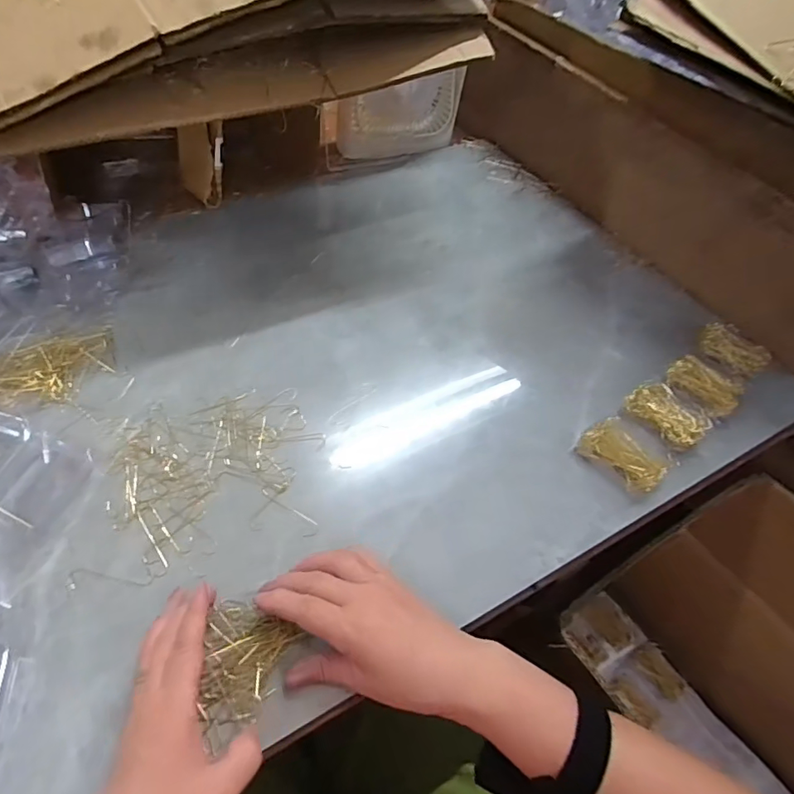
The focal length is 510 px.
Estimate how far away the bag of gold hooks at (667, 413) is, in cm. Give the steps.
Opposite edges: (635, 389), (700, 441)
True size ≈ 8.2 cm
Size in pixels = √((700 - 635)² + (441 - 389)²) = 83 px
Depth = focal length · true size / size in pixels = 510 · 8.2 / 83 = 50.4 cm
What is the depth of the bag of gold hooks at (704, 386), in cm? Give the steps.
Opposite edges: (669, 366), (736, 407)
True size ≈ 8.1 cm
Size in pixels = √((736 - 669)² + (407 - 366)²) = 79 px
Depth = focal length · true size / size in pixels = 510 · 8.1 / 79 = 52.3 cm
